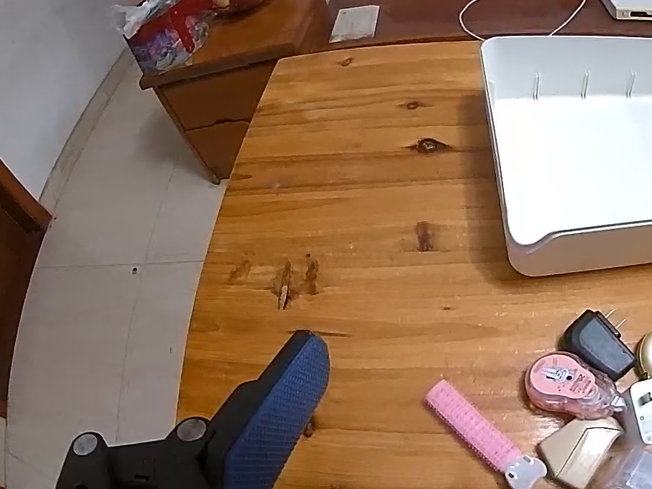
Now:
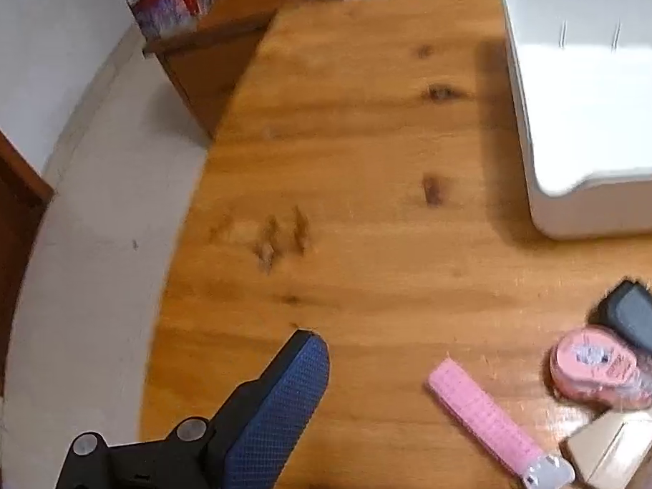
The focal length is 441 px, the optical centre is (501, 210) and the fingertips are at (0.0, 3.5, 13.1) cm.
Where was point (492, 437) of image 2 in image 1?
[479, 442]
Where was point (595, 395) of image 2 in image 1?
[561, 407]
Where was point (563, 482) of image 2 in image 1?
[537, 477]
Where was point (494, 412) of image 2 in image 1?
[481, 421]
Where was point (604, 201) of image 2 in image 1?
[568, 248]
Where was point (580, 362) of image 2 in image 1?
[549, 380]
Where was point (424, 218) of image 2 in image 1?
[417, 261]
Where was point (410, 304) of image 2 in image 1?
[409, 334]
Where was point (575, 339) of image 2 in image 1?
[546, 362]
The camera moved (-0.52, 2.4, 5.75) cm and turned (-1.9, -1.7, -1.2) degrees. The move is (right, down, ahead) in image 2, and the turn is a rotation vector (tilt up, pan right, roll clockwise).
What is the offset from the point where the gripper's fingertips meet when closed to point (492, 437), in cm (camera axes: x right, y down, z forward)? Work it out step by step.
In image 1: (479, 442)
Lens distortion: too large to triangulate
Depth by eye ≈ 22.2 cm
Right of the camera ≈ -0.5 cm
Down from the camera ≈ 12.6 cm
Offset = (right, down, depth) − fingertips = (-0.5, 12.6, 22.2) − (0.0, 3.5, 13.1) = (-0.5, 9.1, 9.1) cm
If I closed now, would that point be between the fingertips? no
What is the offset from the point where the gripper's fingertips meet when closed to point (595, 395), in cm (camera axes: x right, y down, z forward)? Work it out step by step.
In image 1: (561, 407)
Lens distortion: too large to triangulate
Depth by eye ≈ 23.1 cm
Right of the camera ≈ 5.3 cm
Down from the camera ≈ 10.5 cm
Offset = (right, down, depth) − fingertips = (5.3, 10.5, 23.1) − (0.0, 3.5, 13.1) = (5.3, 7.0, 10.0) cm
If I closed now, would that point be between the fingertips? no
